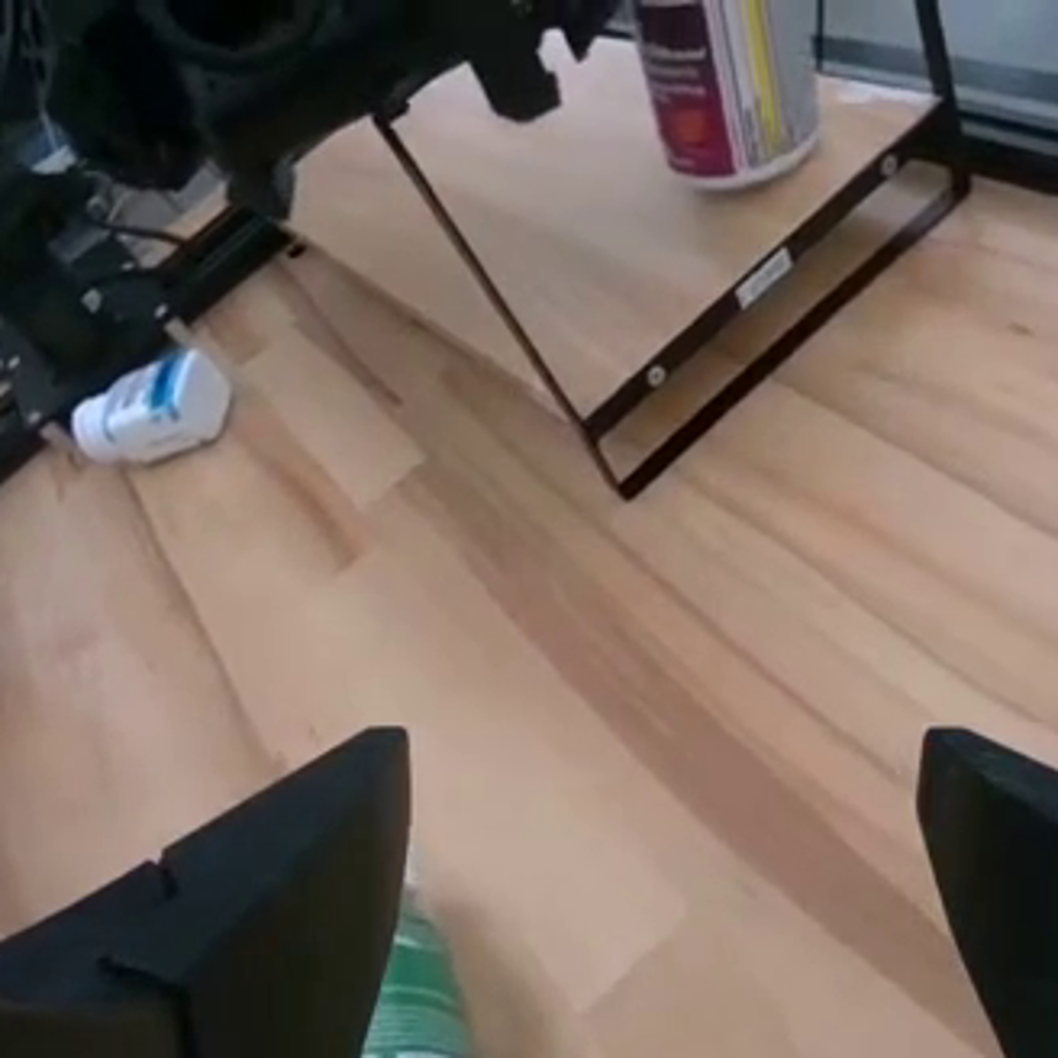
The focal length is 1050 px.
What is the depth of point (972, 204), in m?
0.437
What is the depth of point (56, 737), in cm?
50.6
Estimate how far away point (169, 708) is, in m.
0.479
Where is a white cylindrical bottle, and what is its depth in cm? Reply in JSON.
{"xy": [159, 414], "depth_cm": 58.4}
